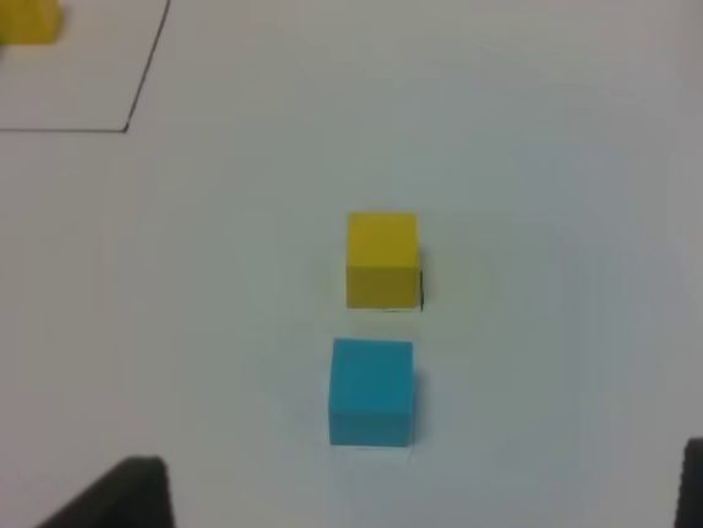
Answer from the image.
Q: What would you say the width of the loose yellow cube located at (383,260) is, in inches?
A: Around 1.3 in.
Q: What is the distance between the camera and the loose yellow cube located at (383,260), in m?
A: Around 0.340 m.
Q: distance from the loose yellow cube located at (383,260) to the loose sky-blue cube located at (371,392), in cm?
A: Around 6.9 cm.
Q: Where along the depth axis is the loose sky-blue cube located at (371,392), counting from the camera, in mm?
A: Around 299 mm.
